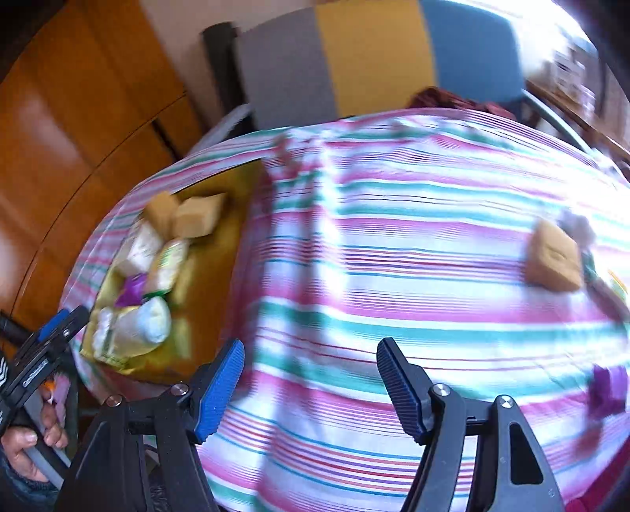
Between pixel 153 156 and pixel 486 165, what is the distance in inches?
49.77

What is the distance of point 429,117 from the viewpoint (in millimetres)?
326

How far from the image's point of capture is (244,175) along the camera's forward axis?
30.2 centimetres

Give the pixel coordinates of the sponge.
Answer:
(554, 258)

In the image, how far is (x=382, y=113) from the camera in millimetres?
414

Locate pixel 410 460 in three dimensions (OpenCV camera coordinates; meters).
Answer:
(0.069, 0.126, 0.118)

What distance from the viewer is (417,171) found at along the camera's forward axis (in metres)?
0.269

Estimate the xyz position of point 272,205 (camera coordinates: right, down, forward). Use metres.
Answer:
(-0.048, -0.090, 0.304)

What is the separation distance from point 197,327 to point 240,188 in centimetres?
19.9

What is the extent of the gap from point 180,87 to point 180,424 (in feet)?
5.088

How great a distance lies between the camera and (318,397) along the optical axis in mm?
162

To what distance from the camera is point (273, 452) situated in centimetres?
14.9

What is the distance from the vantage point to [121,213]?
0.564 metres

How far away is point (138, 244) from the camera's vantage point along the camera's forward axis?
29.7cm

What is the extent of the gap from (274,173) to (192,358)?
28.5 centimetres

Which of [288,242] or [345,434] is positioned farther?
[288,242]

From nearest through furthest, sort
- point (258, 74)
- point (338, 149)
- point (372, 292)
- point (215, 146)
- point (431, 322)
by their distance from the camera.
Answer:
point (431, 322)
point (372, 292)
point (338, 149)
point (215, 146)
point (258, 74)
